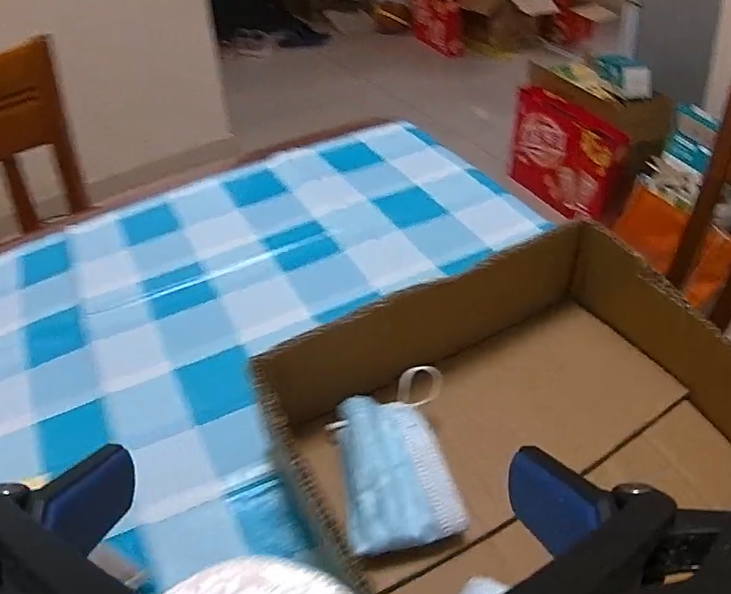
box pixel: column 722, row 349
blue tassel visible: no
